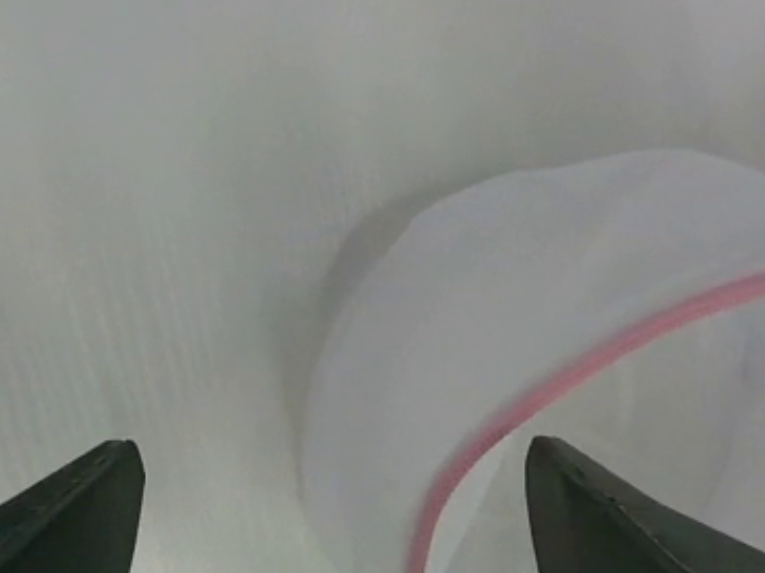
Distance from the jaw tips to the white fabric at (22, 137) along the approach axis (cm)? 12.4cm more.
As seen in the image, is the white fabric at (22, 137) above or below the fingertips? In the image, the white fabric at (22, 137) is above the fingertips.
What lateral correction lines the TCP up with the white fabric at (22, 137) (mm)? Probably 92mm left.
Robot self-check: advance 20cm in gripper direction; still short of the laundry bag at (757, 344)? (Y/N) N
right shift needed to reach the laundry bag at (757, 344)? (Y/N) Y
